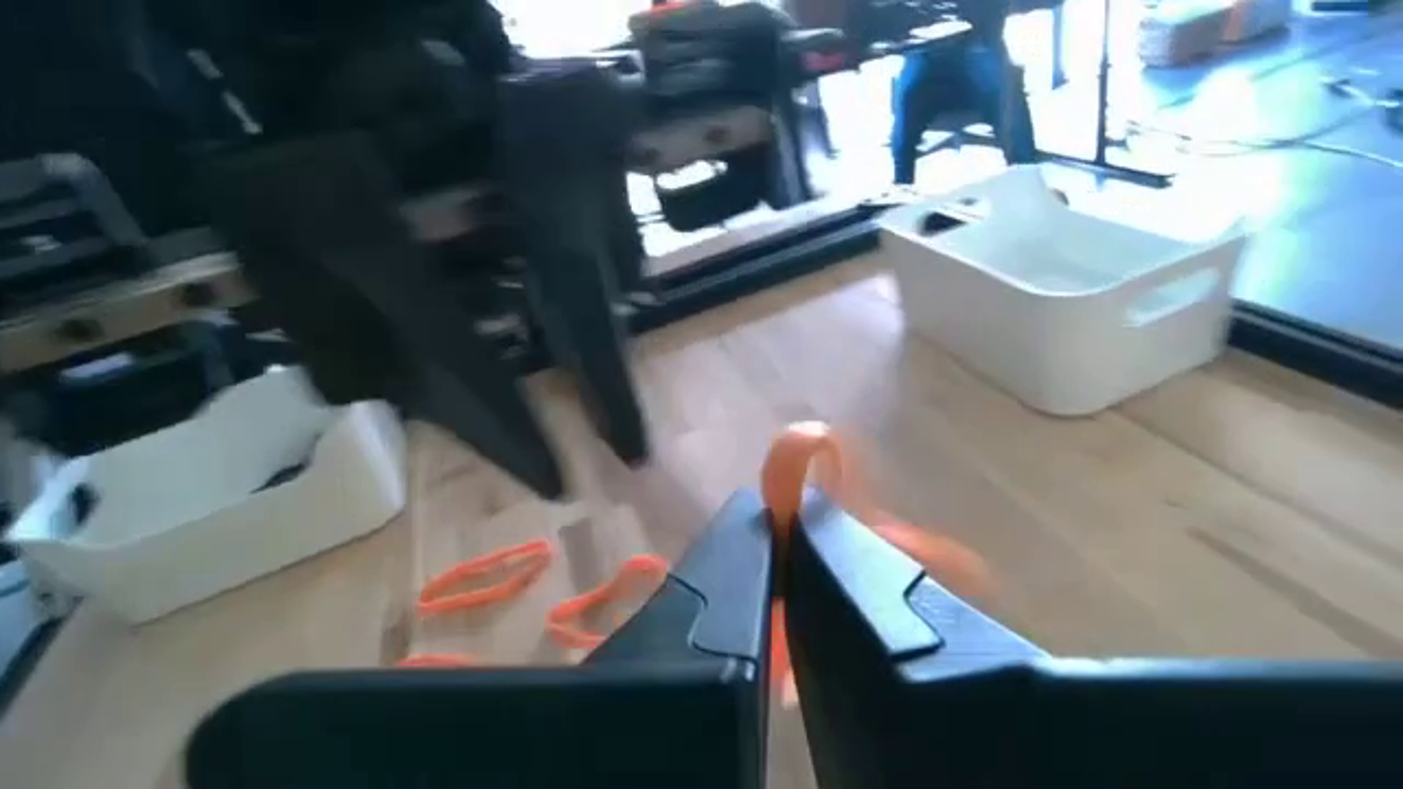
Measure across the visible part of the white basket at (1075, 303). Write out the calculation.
Actual span ≈ 21.1 cm
Edges: (881, 241), (1223, 345)
Apparent span = √((1223 - 881)² + (345 - 241)²) = 357 px
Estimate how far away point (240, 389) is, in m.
0.514
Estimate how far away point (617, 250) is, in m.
0.169
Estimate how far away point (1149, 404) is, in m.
0.393
